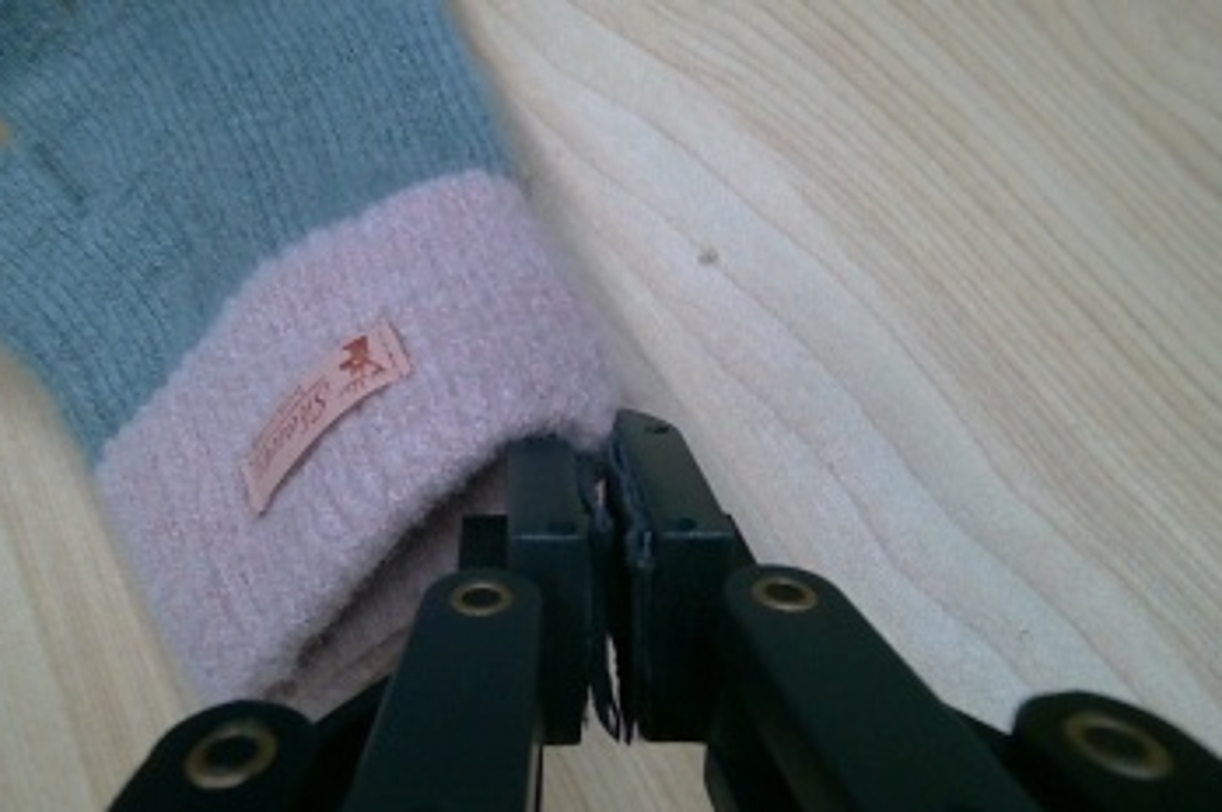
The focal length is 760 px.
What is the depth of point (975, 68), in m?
0.171
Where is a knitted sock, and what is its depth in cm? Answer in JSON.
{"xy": [243, 197], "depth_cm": 15.0}
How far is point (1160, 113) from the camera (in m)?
0.165
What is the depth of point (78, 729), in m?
0.137
